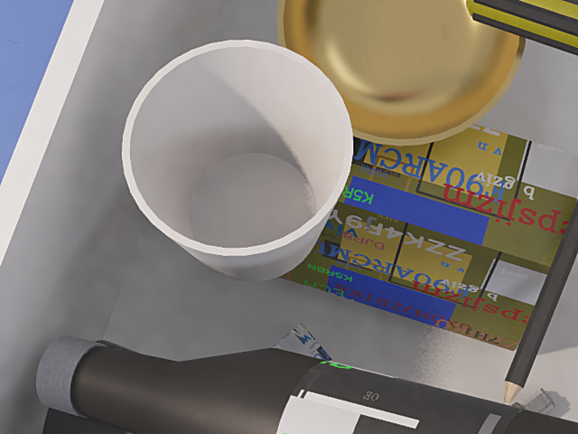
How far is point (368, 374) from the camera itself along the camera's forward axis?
17.50 inches

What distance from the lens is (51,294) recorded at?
0.541m

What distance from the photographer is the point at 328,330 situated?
67.1 cm

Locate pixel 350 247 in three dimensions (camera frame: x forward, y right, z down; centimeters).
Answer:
(61.0, 3.0, 1.5)

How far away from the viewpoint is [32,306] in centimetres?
51.8

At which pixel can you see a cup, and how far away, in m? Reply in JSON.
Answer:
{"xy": [239, 155], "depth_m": 0.578}

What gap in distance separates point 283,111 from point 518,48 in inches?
4.73

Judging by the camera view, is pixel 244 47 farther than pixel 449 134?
No

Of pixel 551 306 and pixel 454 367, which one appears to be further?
pixel 454 367

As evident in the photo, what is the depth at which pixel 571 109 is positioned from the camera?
0.700m

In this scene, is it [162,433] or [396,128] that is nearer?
[162,433]

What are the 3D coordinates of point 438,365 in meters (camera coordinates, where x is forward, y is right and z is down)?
(0.665, 0.079, 0.078)

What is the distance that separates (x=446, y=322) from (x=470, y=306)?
0.027 meters

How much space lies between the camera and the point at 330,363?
1.488 feet

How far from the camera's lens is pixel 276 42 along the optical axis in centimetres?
71.3

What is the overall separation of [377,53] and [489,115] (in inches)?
4.73

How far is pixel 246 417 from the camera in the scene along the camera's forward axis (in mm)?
439

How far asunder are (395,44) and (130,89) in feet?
0.427
